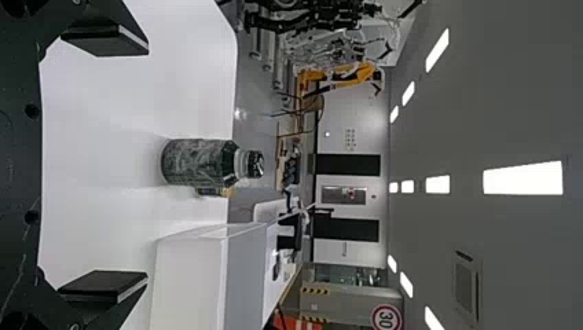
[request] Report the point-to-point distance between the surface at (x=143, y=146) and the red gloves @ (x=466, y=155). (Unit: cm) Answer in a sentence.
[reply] The camera can't see the red gloves from here.
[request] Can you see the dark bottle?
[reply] yep
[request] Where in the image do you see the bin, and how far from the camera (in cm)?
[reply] (x=187, y=282), 38.5 centimetres
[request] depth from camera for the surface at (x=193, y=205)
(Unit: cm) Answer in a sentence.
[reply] The surface at (x=193, y=205) has a depth from the camera of 49.0 centimetres.
